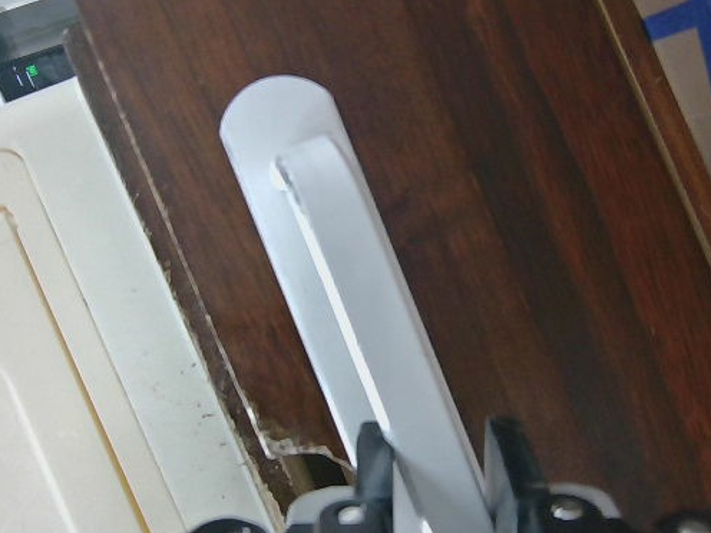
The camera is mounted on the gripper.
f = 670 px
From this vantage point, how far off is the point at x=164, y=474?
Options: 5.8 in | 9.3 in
9.3 in
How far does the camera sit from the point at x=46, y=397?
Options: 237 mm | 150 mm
237 mm
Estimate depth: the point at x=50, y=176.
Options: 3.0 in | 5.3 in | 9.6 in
9.6 in
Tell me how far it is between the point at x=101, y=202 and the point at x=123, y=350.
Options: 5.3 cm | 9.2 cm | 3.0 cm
5.3 cm
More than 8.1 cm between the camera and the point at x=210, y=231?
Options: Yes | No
Yes
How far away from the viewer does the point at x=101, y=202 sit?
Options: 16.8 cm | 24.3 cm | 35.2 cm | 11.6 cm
24.3 cm
